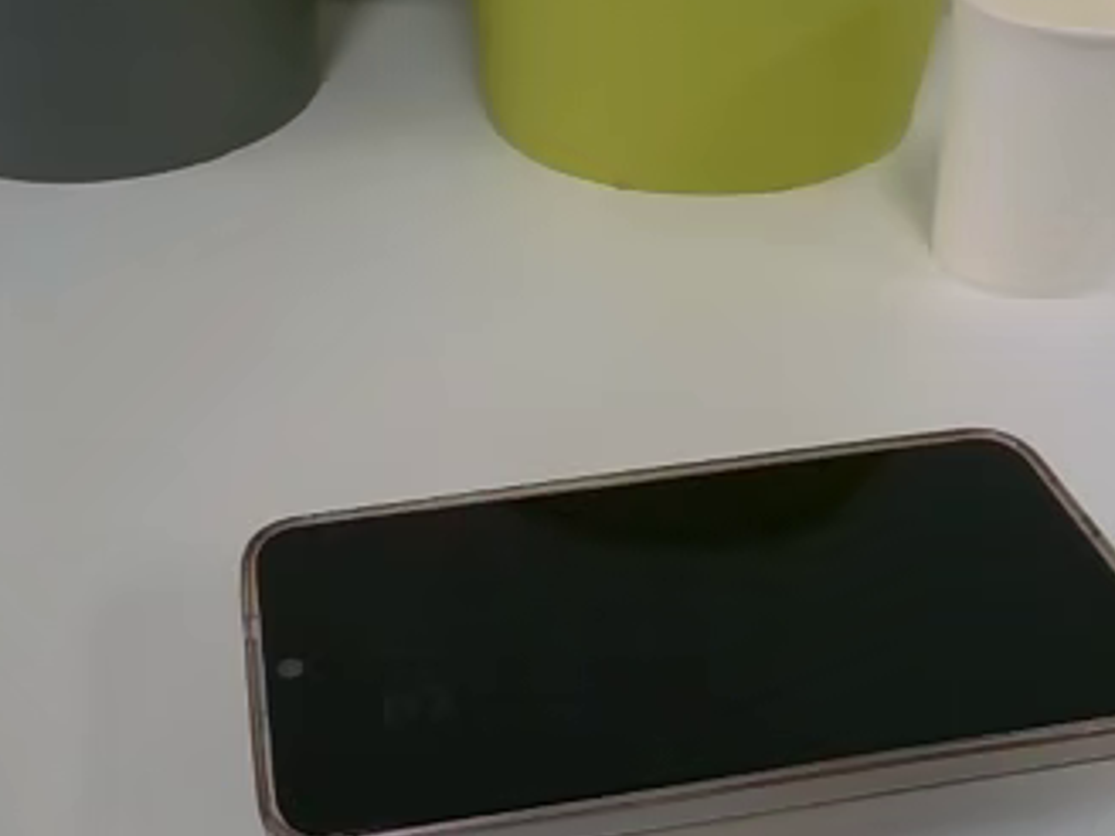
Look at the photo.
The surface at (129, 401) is 0.0 centimetres above the table.
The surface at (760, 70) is 4.3 centimetres above the table.
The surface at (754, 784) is 3.7 centimetres above the table.
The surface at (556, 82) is 3.2 centimetres above the table.
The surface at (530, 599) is 3.8 centimetres above the table.
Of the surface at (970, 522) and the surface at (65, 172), the surface at (970, 522) is higher.
